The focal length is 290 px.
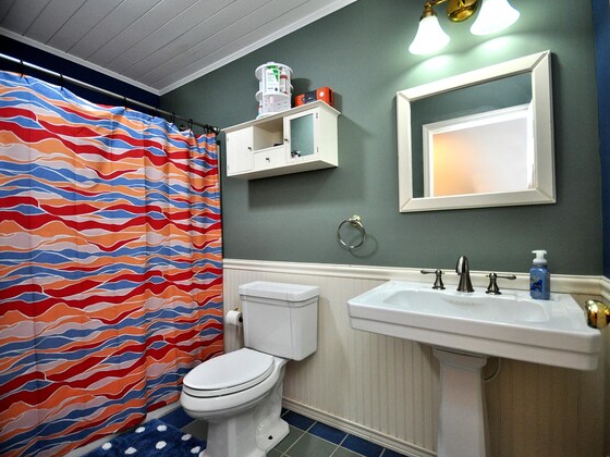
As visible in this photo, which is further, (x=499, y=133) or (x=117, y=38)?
(x=117, y=38)

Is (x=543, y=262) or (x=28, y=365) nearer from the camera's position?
(x=543, y=262)

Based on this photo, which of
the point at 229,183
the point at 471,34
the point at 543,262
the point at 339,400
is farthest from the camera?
the point at 229,183

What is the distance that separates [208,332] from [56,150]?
4.69 feet

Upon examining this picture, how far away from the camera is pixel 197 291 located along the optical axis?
6.59 feet

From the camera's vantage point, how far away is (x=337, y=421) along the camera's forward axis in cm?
164

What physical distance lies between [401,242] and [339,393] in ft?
3.05

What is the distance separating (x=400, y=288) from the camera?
1314mm

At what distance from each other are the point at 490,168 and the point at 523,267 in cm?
44

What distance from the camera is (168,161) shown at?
1870 mm

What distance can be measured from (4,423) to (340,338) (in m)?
1.59

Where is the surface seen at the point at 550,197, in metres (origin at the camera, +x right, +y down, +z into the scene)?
(0.96, -0.12, 1.14)

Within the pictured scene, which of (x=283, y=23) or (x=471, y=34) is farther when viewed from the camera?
(x=283, y=23)

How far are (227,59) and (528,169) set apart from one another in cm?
202

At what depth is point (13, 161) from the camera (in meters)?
1.28

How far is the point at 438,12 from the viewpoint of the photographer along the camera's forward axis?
137 cm

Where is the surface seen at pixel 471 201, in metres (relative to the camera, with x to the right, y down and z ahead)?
(0.73, -0.12, 1.28)

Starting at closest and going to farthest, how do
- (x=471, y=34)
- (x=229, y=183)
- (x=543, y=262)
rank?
(x=543, y=262) < (x=471, y=34) < (x=229, y=183)

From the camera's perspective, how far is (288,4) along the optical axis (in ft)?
5.42

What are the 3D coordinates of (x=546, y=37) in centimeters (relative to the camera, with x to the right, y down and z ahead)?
(96, -76, 117)

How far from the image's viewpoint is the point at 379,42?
1524mm

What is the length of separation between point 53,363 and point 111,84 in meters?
2.06

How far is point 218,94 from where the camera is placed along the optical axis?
2.20 meters
